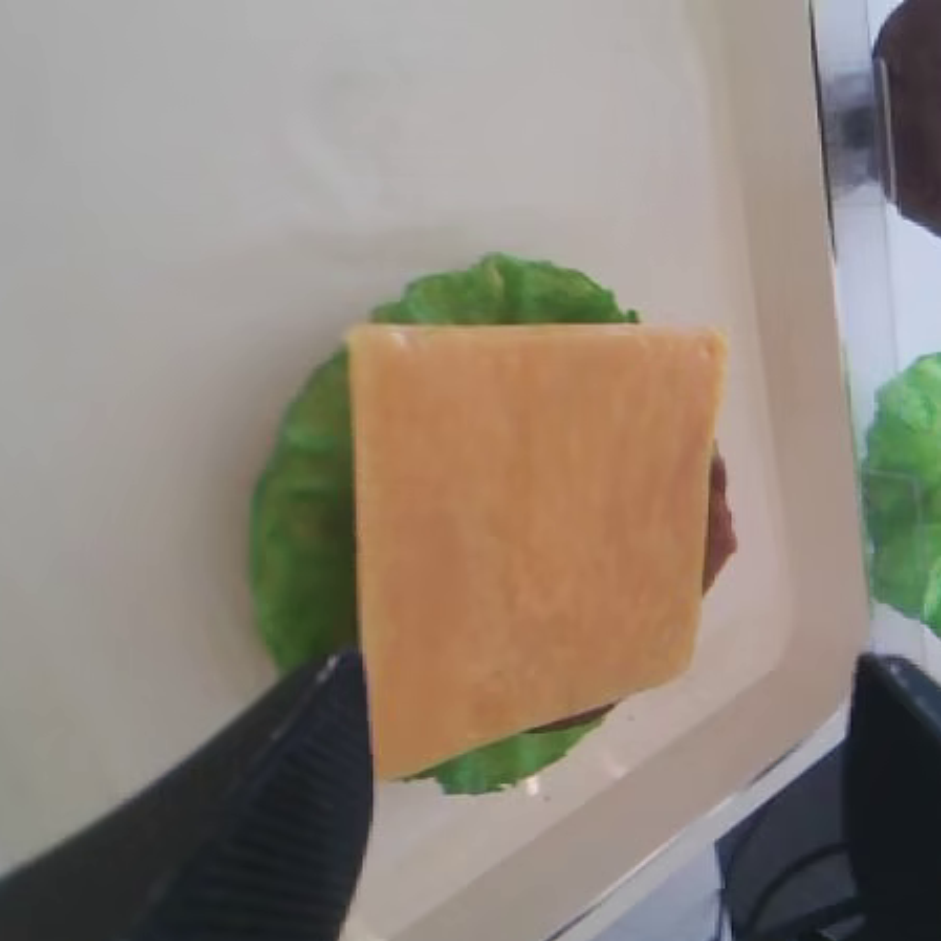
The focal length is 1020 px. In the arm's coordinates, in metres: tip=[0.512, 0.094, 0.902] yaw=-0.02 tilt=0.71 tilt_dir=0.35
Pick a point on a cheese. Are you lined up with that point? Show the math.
Cheese: pixel (533, 455)
Spot straight below the gripper: (267, 546)
Error right in the picture ≈ 0.041 m
Error up in the picture ≈ 0.018 m
Picture right, in the arm's axes = (cos(yaw), sin(yaw)) = (cos(-0.02), sin(-0.02)) = (1.000, -0.020)
Picture up, in the arm's axes = (-sin(yaw), cos(yaw)) = (0.020, 1.000)
Move = error right × picture right + error up × picture up = 0.041 × (1.000, -0.020) + 0.018 × (0.020, 1.000) = (0.041, 0.017) m
New position = tip + move = (0.512, 0.094) + (0.041, 0.017) = (0.553, 0.111) m
Distance to move = √(0.041² + 0.017²) = 0.044 m
Lined up (within 0.02 m)? 0.044 ≥ 0.02, so no
